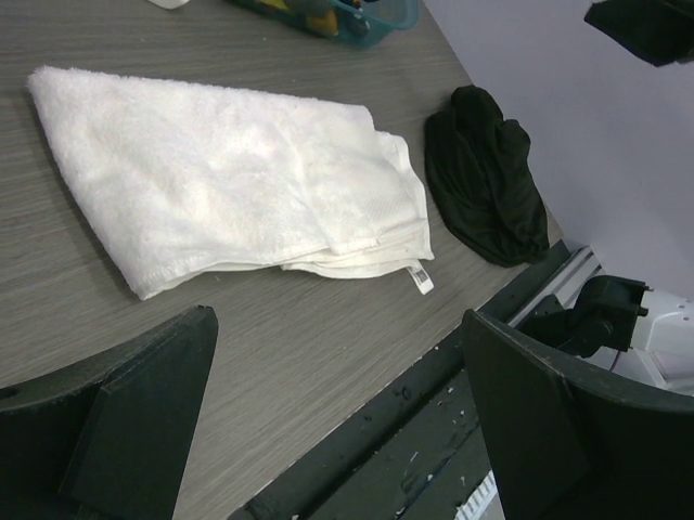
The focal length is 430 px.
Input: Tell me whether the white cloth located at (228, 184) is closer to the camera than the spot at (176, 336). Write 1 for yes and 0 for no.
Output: 0
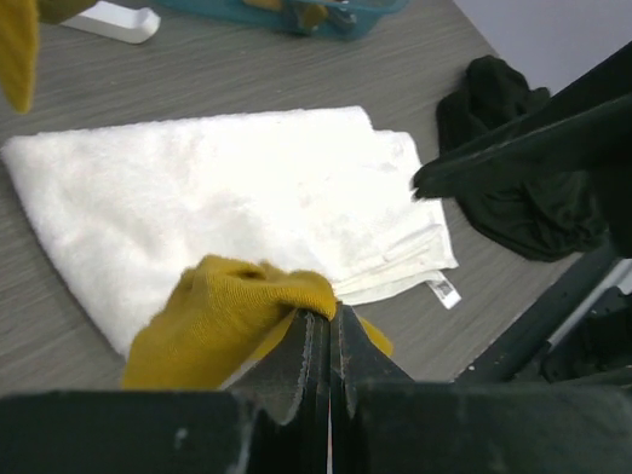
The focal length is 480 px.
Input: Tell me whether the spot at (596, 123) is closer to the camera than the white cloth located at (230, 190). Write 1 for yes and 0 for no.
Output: 1
